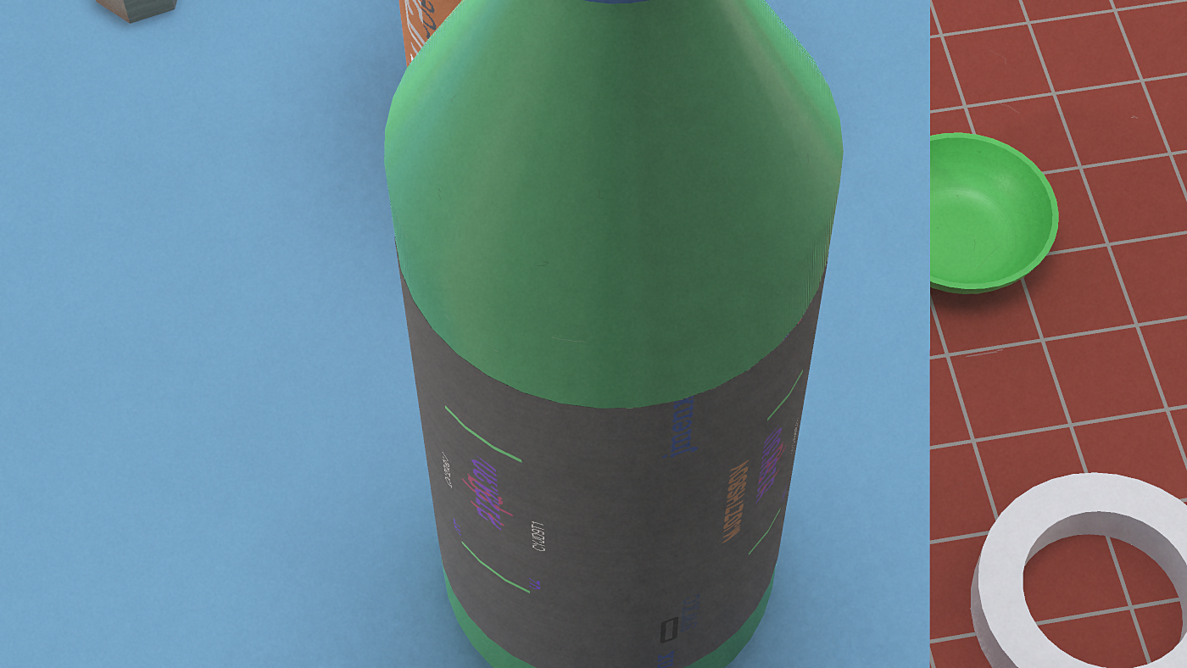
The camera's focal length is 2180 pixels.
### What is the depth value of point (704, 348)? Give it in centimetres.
31.6 centimeters

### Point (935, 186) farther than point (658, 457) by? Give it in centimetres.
75.8 centimeters

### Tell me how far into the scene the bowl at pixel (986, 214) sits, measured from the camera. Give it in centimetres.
109.4 centimeters

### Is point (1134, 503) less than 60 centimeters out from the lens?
no

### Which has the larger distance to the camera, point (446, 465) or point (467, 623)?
point (467, 623)

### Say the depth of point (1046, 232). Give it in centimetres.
106.5 centimeters

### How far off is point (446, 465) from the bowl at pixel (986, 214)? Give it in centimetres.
75.7 centimeters

